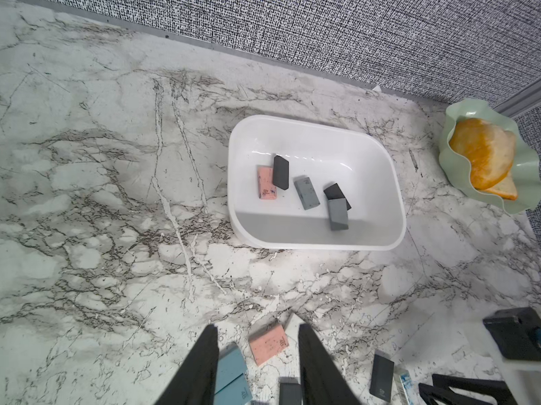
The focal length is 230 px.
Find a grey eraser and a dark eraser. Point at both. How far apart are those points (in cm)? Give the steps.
Grey eraser: at (304, 187), depth ≈ 33.6 cm
Dark eraser: at (282, 165), depth ≈ 33.2 cm
Gap across the image ≈ 4.6 cm
Depth gap = 33.6 − 33.2 = 0.4 cm
Total distance = √(gap across the image² + depth gap²) = √(4.6² + 0.4²) = 4.6 cm
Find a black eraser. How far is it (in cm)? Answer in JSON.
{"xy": [383, 365], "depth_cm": 29.3}
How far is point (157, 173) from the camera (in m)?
0.29
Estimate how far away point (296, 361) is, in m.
0.27
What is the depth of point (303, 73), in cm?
42.1
